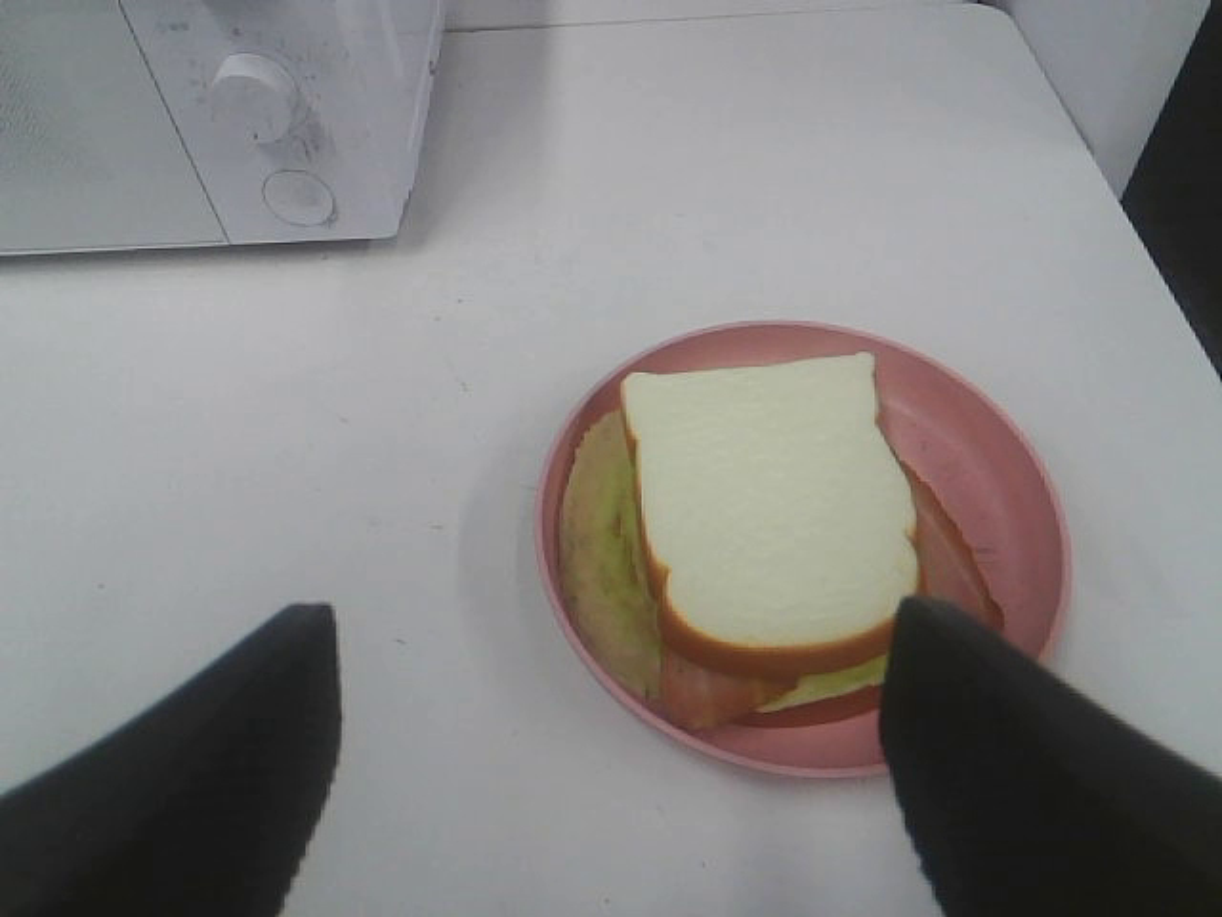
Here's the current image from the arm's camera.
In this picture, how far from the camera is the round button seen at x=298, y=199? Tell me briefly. The round button seen at x=298, y=199 appears at a camera distance of 498 millimeters.
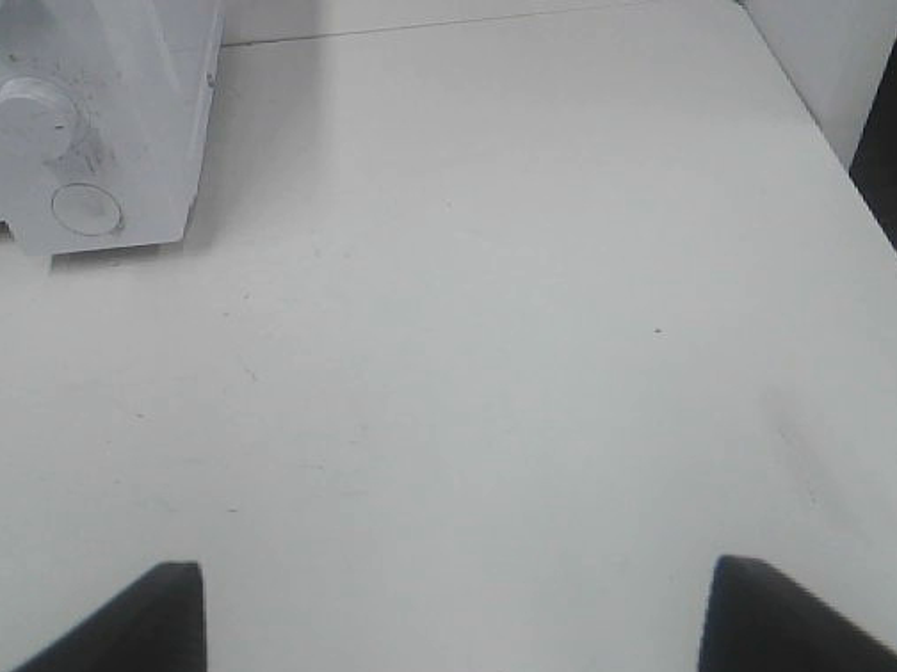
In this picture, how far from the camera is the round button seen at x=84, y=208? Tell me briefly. The round button seen at x=84, y=208 appears at a camera distance of 493 millimeters.
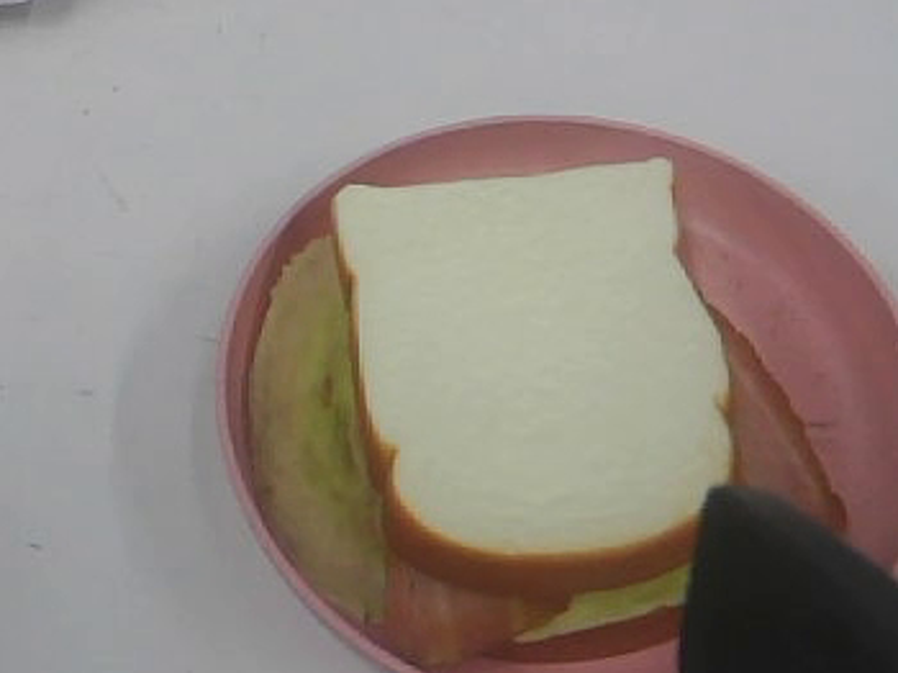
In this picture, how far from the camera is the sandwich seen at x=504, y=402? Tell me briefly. The sandwich seen at x=504, y=402 appears at a camera distance of 351 millimeters.
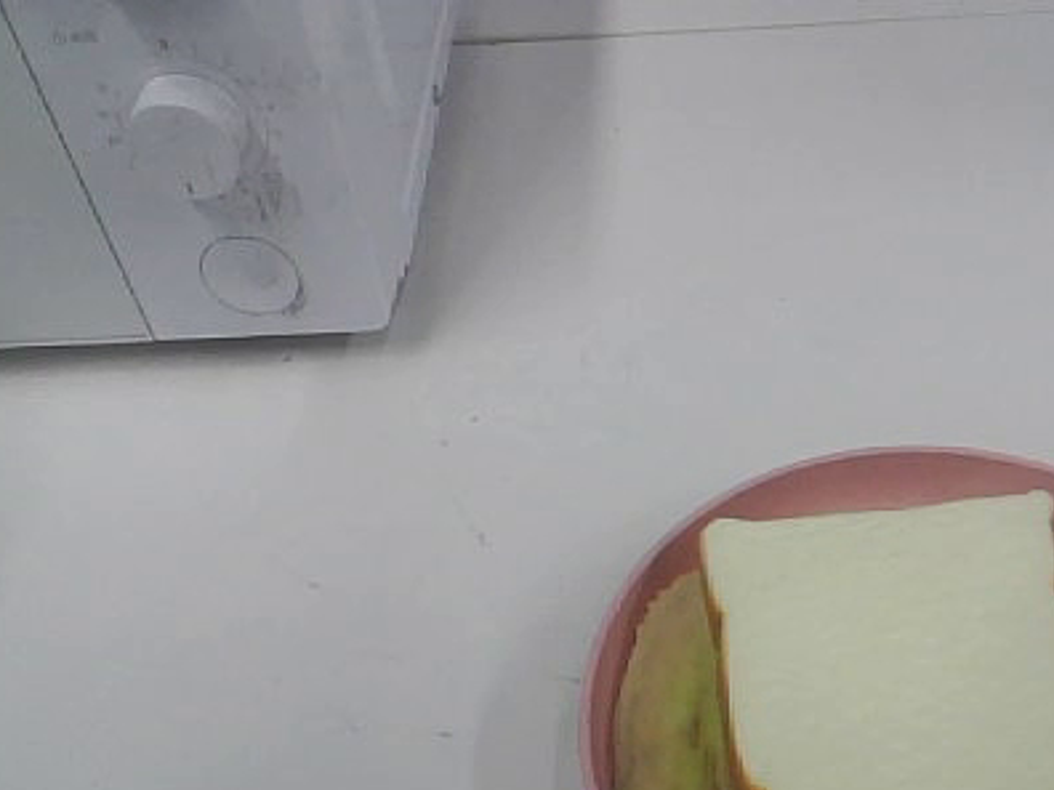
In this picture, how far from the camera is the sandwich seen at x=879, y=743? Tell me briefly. The sandwich seen at x=879, y=743 appears at a camera distance of 350 millimeters.
